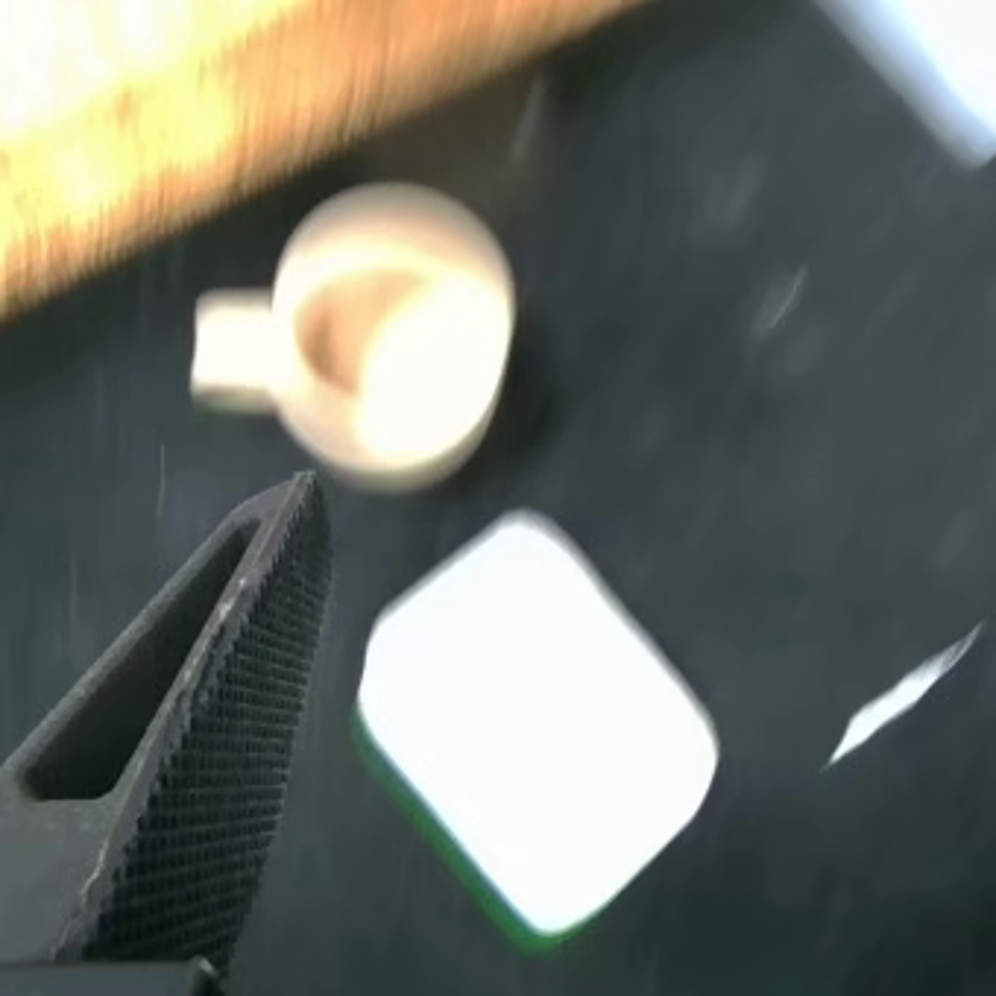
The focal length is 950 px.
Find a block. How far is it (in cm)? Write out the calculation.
Location: (537, 727)
Edge pixels: (420, 580), (650, 861)
Apparent span = sqrt((650 - 420)**2 + (861 - 580)**2) = 363 px
True span ~ 9.1 cm
Distance from the camera = focal length * true span / apparent span = 950 * 9.1 / 363 = 23.8 cm
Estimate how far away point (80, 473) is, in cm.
24.2
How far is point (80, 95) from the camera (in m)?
0.197
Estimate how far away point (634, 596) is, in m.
0.260
